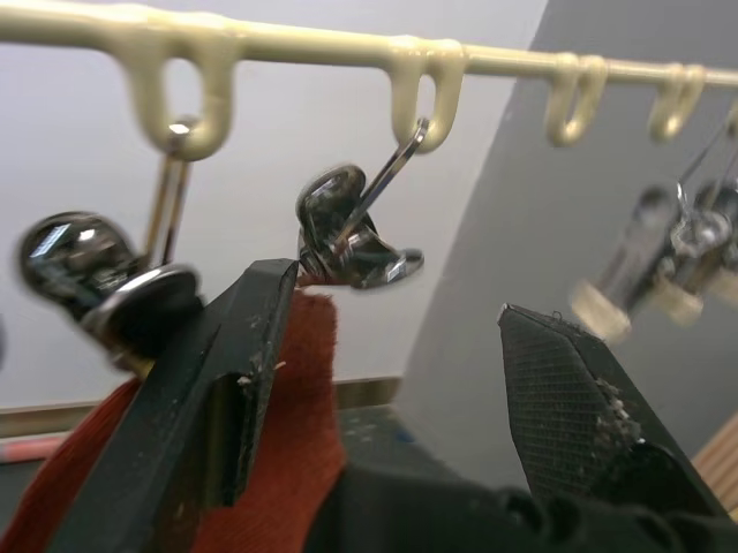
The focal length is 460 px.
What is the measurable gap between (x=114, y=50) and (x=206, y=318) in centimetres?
5.8

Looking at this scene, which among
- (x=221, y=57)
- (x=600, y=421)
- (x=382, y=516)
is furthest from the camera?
(x=221, y=57)

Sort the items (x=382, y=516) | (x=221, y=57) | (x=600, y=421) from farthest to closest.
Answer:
(x=221, y=57), (x=600, y=421), (x=382, y=516)

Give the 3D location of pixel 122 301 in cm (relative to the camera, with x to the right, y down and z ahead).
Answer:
(-4.1, 0.4, 7.5)

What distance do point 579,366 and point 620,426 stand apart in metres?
0.013

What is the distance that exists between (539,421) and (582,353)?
0.052 ft

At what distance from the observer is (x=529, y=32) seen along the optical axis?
0.832 meters

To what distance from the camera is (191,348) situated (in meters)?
0.070

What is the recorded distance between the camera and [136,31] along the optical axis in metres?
0.087

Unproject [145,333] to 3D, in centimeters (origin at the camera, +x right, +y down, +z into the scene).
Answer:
(-3.8, 0.9, 7.5)

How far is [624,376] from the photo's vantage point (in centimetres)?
7.4

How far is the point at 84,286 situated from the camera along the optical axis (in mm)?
81

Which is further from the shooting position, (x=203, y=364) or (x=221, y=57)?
(x=221, y=57)

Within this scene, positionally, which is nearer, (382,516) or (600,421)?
(382,516)

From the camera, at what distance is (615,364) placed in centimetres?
7.6

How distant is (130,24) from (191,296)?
2.20 inches

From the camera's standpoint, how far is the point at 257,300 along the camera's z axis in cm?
8.0

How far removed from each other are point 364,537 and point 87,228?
80mm

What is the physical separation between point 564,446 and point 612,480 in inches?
0.41

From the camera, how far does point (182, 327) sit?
0.075 metres

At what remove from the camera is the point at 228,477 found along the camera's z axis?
0.068 m

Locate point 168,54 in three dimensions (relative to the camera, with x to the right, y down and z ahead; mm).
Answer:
(-42, -47, 93)
